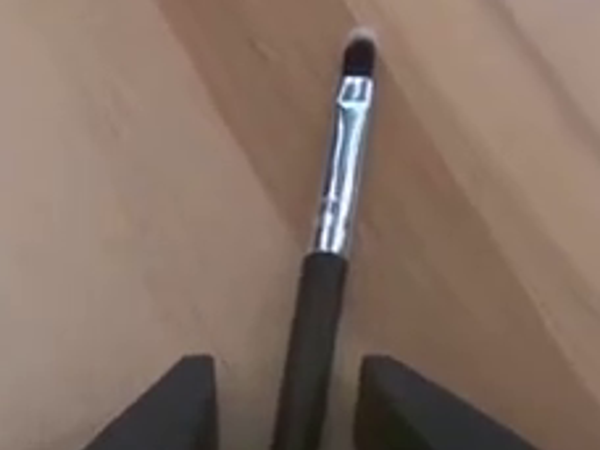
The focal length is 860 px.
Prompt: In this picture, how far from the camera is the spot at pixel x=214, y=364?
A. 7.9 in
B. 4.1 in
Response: B. 4.1 in

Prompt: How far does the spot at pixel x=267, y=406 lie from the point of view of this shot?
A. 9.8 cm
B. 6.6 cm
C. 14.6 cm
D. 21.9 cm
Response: A. 9.8 cm

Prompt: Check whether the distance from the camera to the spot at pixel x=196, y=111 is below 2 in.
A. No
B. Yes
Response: A. No

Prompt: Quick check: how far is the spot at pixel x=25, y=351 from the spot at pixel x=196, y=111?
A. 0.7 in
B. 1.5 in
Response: B. 1.5 in

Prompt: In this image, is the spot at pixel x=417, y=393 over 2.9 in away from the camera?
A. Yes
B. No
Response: A. Yes

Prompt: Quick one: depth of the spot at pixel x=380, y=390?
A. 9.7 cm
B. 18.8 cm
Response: A. 9.7 cm

